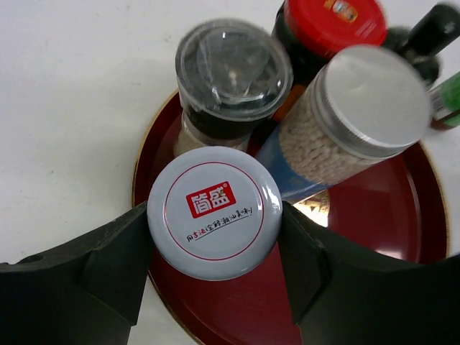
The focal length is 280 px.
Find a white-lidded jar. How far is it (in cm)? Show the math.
Location: (214, 208)
Edges: (147, 213), (281, 213)
Apparent size = 281 − 147 = 134 px
Physical size ≈ 6.1 cm
Distance = focal length × physical size ÷ apparent size = 280 × 6.1 ÷ 134 = 12.7 cm
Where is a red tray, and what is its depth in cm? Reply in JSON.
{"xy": [392, 215], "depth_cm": 28.7}
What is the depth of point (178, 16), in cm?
31.8
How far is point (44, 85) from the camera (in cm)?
26.3
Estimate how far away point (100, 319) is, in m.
0.08
